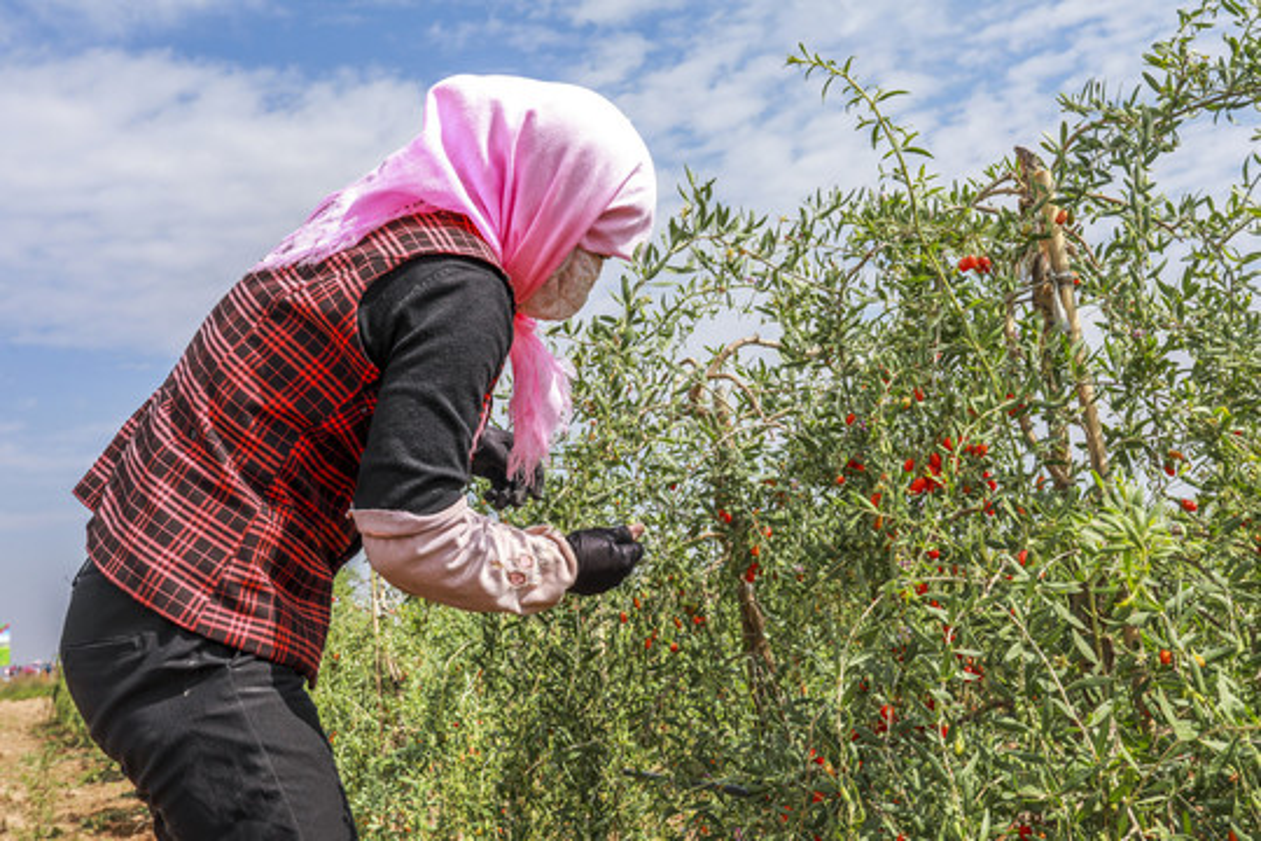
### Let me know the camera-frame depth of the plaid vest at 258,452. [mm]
Roughly 1821 mm

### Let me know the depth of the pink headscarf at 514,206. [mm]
Roughly 1908 mm

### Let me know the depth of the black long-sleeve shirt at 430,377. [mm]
Roughly 1735 mm

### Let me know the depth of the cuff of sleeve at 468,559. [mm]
Roughly 1813 mm

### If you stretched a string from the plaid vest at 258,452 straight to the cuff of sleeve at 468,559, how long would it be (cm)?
Roughly 25.4 cm

